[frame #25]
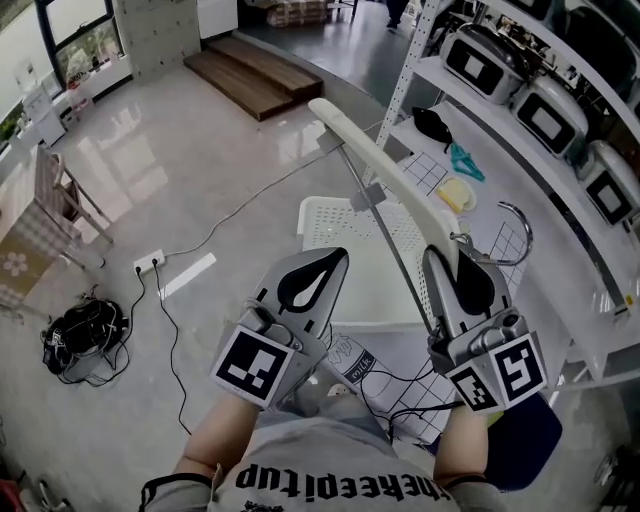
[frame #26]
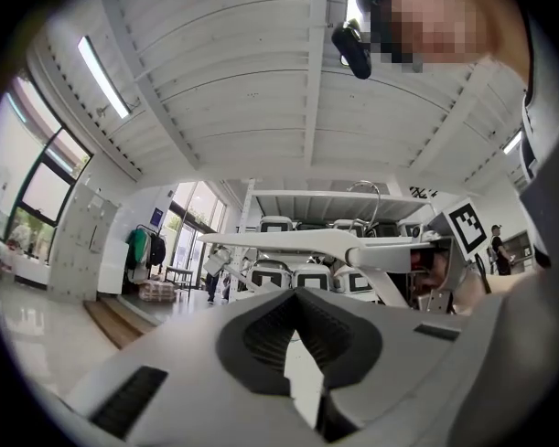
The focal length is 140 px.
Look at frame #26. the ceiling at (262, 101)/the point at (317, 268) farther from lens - the ceiling at (262, 101)
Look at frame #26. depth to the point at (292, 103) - 4.0 feet
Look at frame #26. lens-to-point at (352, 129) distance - 4.6 feet
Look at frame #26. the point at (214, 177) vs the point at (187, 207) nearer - the point at (214, 177)
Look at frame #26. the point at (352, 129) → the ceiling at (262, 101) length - 3.7 feet
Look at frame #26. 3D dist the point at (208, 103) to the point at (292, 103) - 3.1 feet
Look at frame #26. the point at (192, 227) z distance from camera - 13.2 feet
